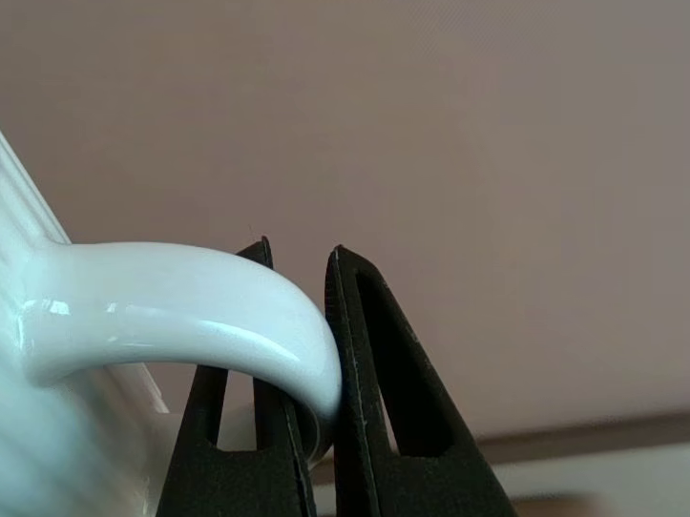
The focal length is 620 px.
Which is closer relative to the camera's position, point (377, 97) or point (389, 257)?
point (377, 97)

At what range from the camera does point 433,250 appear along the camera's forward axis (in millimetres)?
310

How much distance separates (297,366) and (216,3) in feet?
0.590

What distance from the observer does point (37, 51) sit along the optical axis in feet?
0.759

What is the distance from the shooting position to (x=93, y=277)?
0.074m

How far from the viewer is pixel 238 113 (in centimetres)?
25.1

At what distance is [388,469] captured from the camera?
7.8 cm

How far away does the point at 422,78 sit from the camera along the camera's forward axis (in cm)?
24.3

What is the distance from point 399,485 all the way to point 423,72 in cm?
19.3

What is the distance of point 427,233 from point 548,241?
5.7 cm

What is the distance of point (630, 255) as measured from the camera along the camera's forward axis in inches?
12.34

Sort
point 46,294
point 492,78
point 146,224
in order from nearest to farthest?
1. point 46,294
2. point 492,78
3. point 146,224

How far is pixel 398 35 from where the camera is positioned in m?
0.231

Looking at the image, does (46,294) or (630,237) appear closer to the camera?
(46,294)

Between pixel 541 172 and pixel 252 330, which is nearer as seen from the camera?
pixel 252 330

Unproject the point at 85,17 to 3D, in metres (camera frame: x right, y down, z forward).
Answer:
(-0.098, -0.091, 0.223)

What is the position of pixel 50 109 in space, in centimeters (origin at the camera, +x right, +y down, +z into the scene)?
(-12.6, -6.4, 25.0)

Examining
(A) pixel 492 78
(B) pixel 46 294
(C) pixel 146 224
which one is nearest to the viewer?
(B) pixel 46 294

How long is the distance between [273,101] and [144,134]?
59 mm

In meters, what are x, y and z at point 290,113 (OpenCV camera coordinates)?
(-0.023, -0.059, 0.251)

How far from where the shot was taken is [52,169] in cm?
27.4

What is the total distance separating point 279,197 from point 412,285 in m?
0.091

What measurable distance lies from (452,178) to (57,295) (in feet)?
0.732
